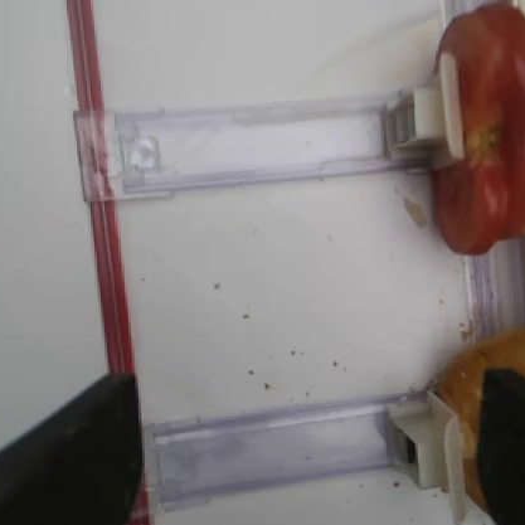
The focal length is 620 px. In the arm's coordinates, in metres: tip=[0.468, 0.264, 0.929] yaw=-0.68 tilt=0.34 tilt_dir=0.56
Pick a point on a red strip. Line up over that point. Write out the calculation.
Red strip: at (117, 339)
Spot straight below the gripper: (266, 316)
Error right in the image ~ -0.066 m
Error up in the image ~ -0.008 m
Image right, in the arm's axes = (cos(yaw), sin(yaw)) = (cos(-0.68), sin(-0.68)) = (0.778, -0.629)
Image up, in the arm's axes = (-sin(yaw), cos(yaw)) = (0.629, 0.778)
Move = error right * image right + error up * image up = -0.066 * (0.778, -0.629) + (-0.008) * (0.629, 0.778) = (-0.056, 0.035) m
Target = tip + move = (0.468, 0.264) + (-0.056, 0.035) = (0.412, 0.299) m
Length of the move = sqrt((-0.056)**2 + 0.035**2) = 0.066 m
Lined up already (within 0.02 m)? 0.066 >= 0.02, so no
